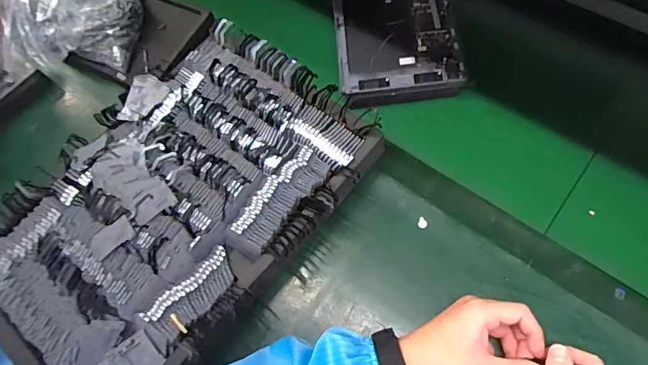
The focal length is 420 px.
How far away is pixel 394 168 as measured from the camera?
50.2 cm

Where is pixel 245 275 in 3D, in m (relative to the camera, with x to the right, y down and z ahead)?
(-0.079, 0.096, 0.446)

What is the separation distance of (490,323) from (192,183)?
349 millimetres

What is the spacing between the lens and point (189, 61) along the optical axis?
58.4 cm

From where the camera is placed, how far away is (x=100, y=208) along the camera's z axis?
504 millimetres

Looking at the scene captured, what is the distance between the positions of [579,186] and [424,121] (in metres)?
0.201

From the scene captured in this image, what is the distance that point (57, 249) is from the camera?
0.491 meters

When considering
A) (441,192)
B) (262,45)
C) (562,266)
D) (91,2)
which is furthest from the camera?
(91,2)

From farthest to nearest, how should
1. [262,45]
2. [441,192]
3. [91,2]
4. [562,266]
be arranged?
[91,2] → [262,45] → [441,192] → [562,266]

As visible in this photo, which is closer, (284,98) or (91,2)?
(284,98)

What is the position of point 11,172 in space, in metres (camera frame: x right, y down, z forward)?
(-0.434, -0.013, 0.645)

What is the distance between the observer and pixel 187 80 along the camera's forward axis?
22.14 inches

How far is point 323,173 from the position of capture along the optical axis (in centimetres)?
47.7

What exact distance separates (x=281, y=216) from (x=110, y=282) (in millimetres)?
189

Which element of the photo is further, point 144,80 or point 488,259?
point 144,80

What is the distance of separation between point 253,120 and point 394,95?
180 mm

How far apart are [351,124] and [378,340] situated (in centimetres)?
24.1

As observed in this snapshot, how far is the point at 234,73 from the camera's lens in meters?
0.553

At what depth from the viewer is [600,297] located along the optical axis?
1.314 ft

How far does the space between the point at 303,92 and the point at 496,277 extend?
0.311 meters

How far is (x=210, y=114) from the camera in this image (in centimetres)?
53.6

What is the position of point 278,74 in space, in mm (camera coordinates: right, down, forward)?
(-54, -136, 546)

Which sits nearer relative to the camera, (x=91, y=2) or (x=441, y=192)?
(x=441, y=192)
